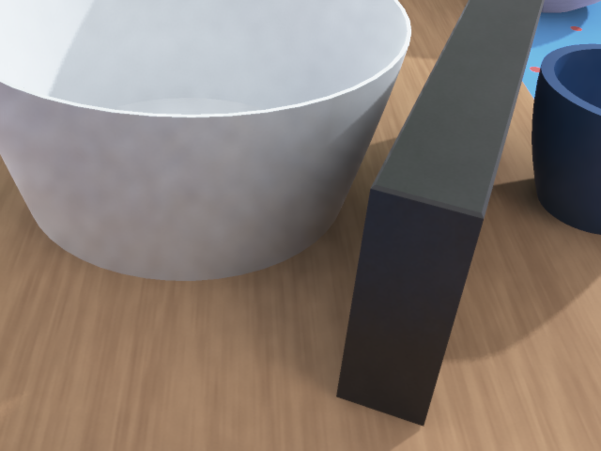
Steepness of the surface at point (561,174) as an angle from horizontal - 75 deg
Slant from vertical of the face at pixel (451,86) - 90 deg
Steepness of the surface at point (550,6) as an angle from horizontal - 38 deg
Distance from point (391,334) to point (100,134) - 3.6 inches
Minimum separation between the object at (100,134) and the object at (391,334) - 0.4 inches
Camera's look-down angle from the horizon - 38 deg
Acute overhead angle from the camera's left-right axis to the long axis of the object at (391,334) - 70 deg
